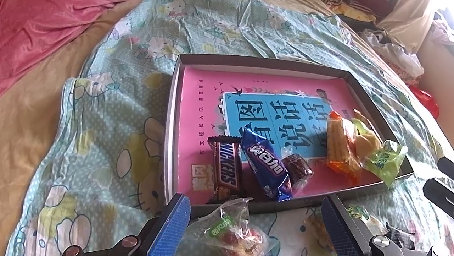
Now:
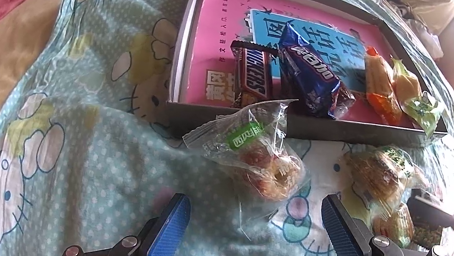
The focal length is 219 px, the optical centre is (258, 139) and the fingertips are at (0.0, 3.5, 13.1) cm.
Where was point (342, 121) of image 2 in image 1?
[299, 198]
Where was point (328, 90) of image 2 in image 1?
[278, 182]
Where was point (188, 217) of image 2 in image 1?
out of view
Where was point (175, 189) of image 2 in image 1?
out of view
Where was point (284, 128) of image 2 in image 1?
[247, 216]
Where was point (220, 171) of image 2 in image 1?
[208, 247]
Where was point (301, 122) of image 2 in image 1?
[264, 205]
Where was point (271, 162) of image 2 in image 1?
[238, 242]
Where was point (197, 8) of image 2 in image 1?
[177, 106]
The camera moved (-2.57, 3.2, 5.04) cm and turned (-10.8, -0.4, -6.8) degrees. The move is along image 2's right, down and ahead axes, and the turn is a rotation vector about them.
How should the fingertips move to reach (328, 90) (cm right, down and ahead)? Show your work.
In image 1: (278, 182)
Lens distortion: small
Corrected for the turn = (278, 182) rotated by (10.8, 0.4, 6.8) degrees = (276, 142)
Shift in x = 276 − 328 = -52 px
Pixels from centre = 276 − 258 = 18 px
Depth = (focal length × move right − pixels from centre × move ahead) / shift = (219 × (-2.57) − 18 × 5.04) / (-52) = (-562.83 − 90.72) / (-52) = -653.55 / (-52) = 12.6 cm
Right of the camera ≈ 4.3 cm
Down from the camera ≈ -3.0 cm
From the fingertips = (right, down, depth) − fingertips = (4.3, -3.0, 12.6) − (0.0, 3.5, 13.1) = (4.3, -6.5, -0.5) cm
If I closed now, would that point be between the fingertips? no
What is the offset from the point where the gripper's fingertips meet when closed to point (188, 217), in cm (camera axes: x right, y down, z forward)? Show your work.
In image 1: out of view, so can't triangulate
Depth by eye ≈ 11.2 cm
Right of the camera ≈ -3.8 cm
Down from the camera ≈ 4.3 cm
From the fingertips = (right, down, depth) − fingertips = (-3.8, 4.3, 11.2) − (0.0, 3.5, 13.1) = (-3.8, 0.8, -1.9) cm
If I closed now, would that point be between the fingertips? maybe
